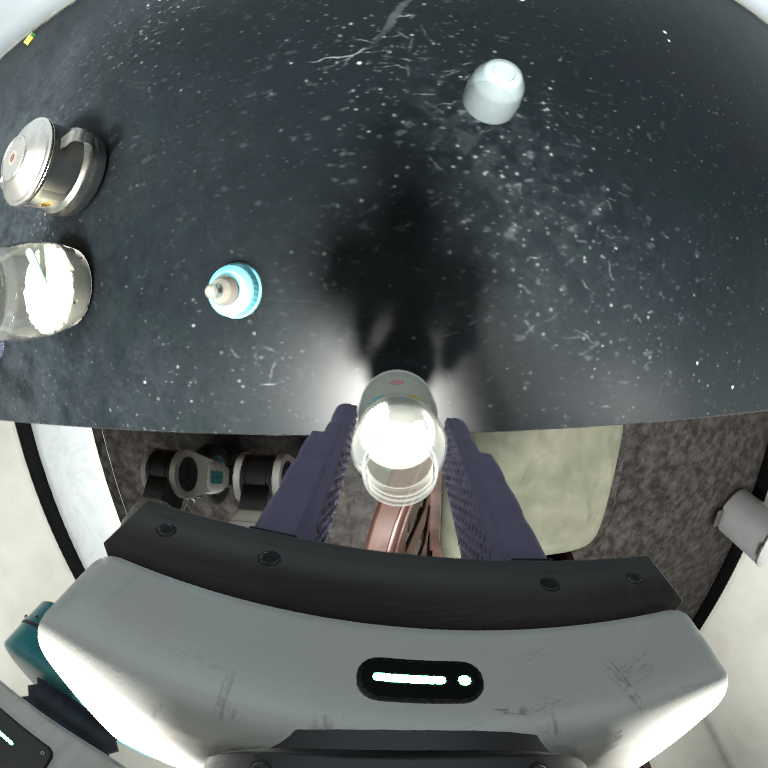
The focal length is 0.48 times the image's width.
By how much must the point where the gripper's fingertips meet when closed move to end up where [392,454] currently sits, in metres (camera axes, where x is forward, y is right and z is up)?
(0.003, -0.004, -0.014)

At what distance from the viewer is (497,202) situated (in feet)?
0.812

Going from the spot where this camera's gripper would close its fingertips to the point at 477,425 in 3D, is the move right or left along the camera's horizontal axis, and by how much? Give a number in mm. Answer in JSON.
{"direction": "right", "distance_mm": 67}

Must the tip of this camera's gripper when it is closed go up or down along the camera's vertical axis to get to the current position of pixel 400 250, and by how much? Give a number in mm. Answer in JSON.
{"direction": "up", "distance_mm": 124}

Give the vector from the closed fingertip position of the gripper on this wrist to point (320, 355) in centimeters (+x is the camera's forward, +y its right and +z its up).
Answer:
(7.5, -5.7, 4.8)

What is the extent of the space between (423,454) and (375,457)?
0.028m

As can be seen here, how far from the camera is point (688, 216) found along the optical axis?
23.5cm

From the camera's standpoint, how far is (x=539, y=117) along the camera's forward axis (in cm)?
22.7

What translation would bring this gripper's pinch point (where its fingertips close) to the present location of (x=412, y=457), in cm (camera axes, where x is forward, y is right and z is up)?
(0.3, 0.8, -1.6)

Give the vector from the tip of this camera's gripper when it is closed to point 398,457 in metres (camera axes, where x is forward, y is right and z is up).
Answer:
(0.003, 0.000, -0.016)

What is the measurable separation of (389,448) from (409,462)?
14 mm

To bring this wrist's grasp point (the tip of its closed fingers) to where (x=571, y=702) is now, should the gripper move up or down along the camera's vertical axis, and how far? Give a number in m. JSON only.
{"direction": "down", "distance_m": 0.022}

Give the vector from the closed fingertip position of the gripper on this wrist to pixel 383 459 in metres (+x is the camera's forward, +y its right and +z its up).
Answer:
(0.004, -0.009, -0.017)

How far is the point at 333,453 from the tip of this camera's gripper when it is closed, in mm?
71

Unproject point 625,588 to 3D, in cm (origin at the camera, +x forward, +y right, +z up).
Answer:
(6.2, 5.4, -4.6)

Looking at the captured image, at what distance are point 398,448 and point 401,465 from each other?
0.011 meters

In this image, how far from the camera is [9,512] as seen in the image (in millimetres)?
1036

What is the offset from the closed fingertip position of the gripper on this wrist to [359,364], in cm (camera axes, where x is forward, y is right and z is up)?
(7.6, -2.7, 4.1)

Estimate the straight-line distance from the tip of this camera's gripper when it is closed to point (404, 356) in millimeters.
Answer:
87

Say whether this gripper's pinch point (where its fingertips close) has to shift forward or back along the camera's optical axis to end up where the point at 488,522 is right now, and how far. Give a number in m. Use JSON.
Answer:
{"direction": "back", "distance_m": 0.099}
